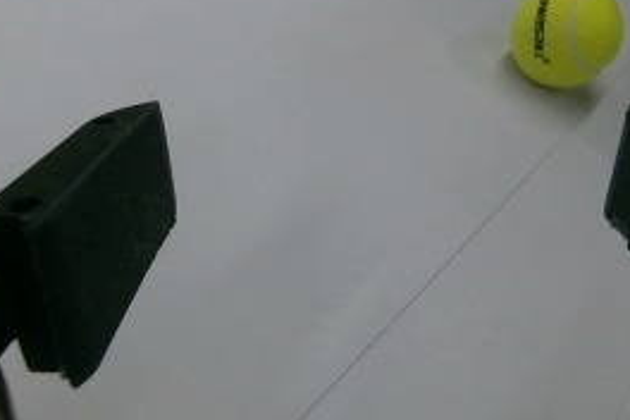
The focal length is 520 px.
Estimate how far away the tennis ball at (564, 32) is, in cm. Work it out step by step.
Physical size ≈ 6.2 cm
Opposite edges: (511, 32), (621, 32)
Apparent size = 621 - 511 = 110 px
Distance from the camera = focal length · physical size / apparent size = 520 · 6.2 / 110 = 29.3 cm
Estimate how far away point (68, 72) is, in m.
0.272
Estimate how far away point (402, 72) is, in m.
0.324
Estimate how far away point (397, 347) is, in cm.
21.2
